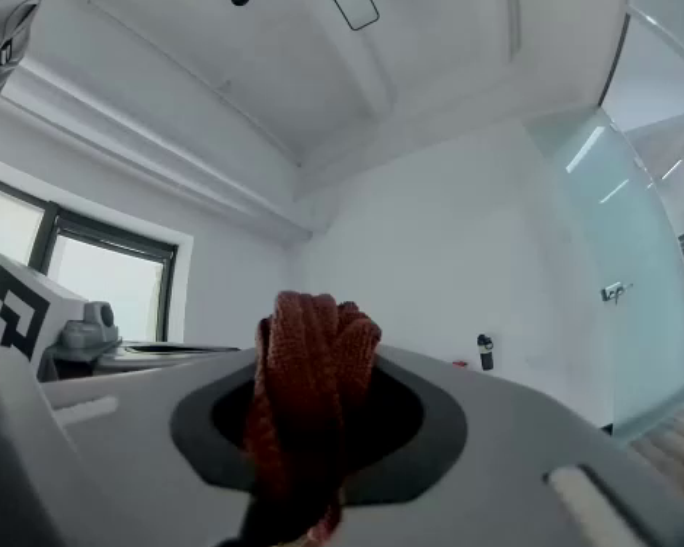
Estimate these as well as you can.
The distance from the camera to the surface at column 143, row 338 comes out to 1.16 meters.
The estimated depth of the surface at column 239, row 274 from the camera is 1.66 meters.
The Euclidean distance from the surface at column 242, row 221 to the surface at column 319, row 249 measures 0.75 meters.
